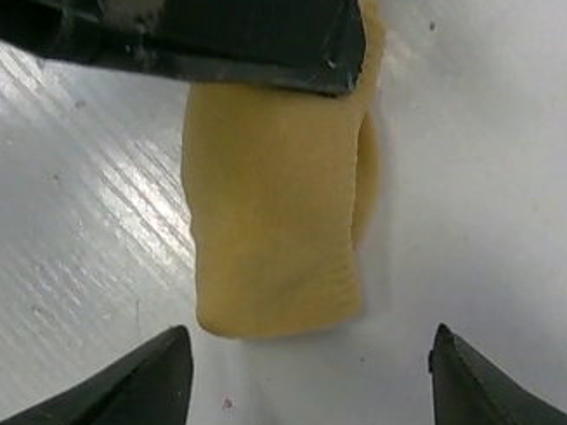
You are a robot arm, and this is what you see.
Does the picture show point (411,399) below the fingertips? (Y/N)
Y

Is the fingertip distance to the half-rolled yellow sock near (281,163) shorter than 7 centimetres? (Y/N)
Y

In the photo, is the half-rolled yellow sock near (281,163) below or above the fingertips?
above

